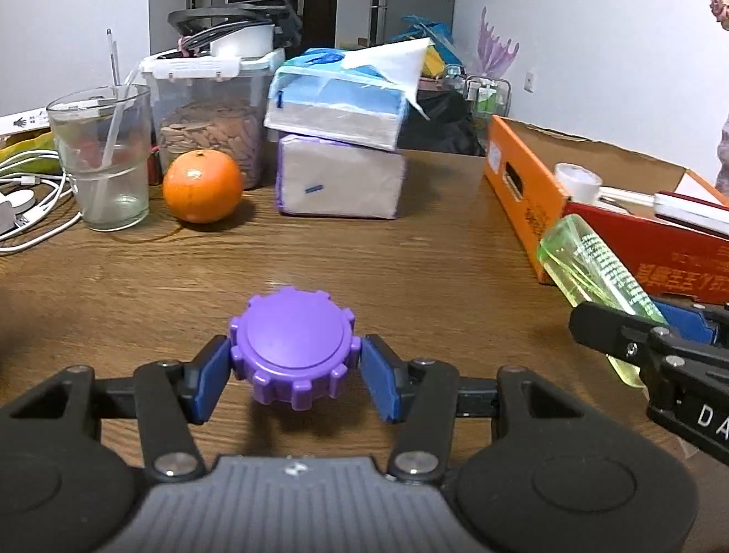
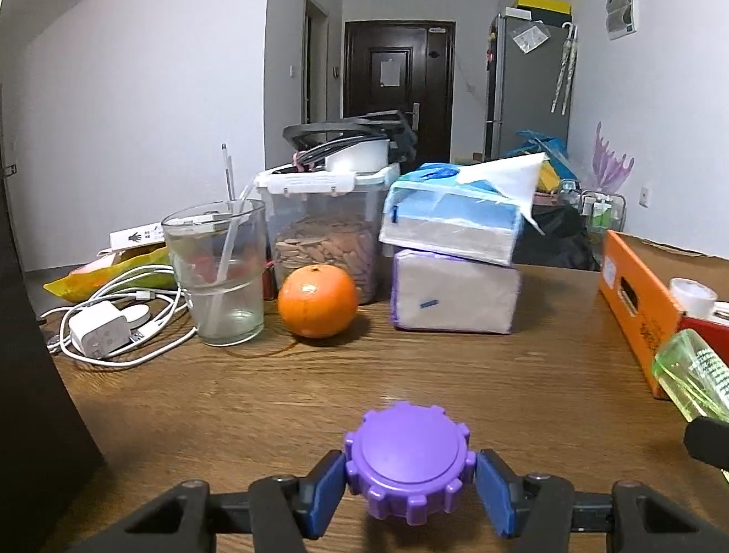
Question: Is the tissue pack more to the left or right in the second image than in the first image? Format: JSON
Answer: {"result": "right"}

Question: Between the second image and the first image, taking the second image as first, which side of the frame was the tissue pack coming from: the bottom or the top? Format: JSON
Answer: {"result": "the bottom"}

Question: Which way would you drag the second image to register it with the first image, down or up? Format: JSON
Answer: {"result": "up"}

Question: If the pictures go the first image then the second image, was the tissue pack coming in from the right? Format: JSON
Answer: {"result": "no"}

